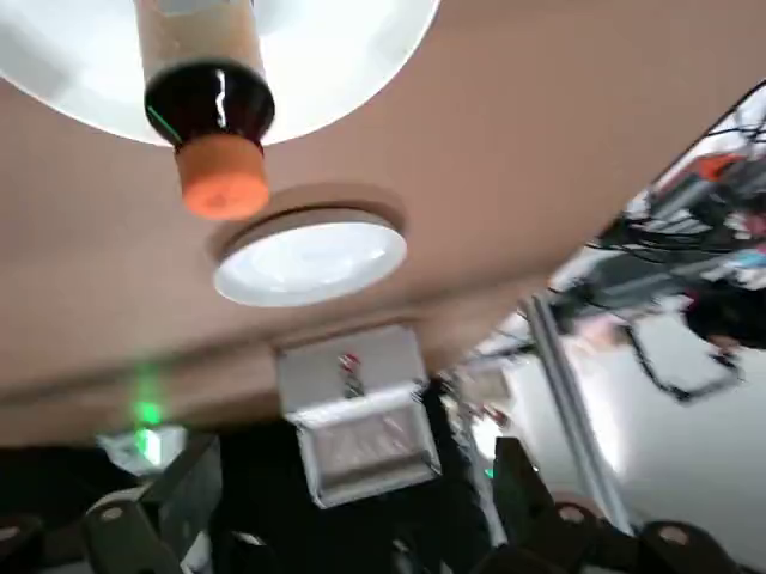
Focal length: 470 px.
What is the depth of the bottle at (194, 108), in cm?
14.0
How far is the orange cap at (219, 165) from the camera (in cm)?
15.3
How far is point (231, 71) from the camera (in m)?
0.137
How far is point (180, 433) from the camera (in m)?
1.346
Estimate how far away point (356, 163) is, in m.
0.335
